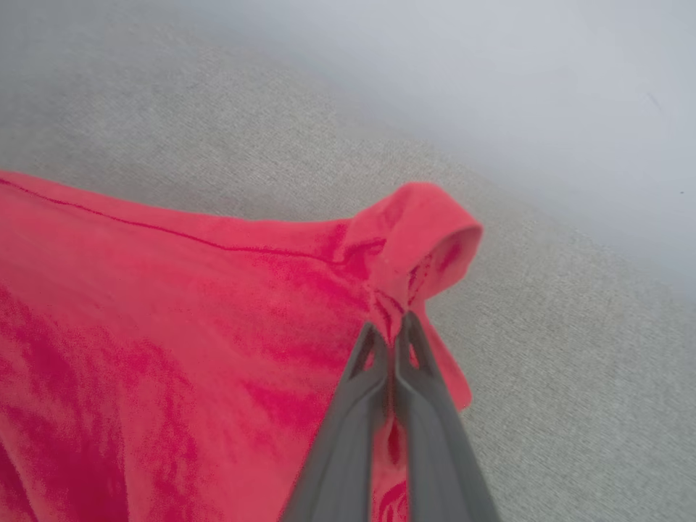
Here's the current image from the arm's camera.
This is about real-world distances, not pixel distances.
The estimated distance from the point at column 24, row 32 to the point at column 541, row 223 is four hundred ninety-four millimetres.
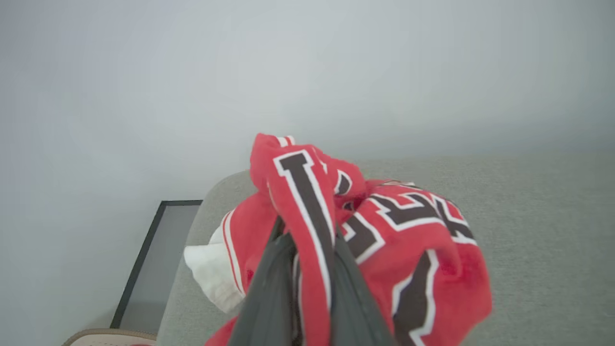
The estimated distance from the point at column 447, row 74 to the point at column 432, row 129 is one hundred thirteen millimetres.
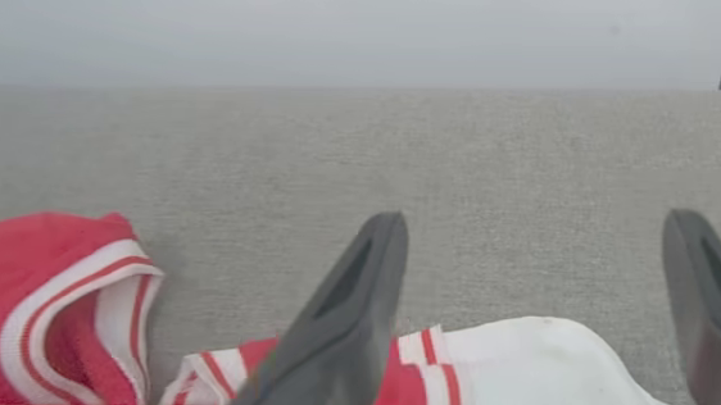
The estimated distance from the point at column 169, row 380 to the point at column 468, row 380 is one hundred twenty-seven millimetres.
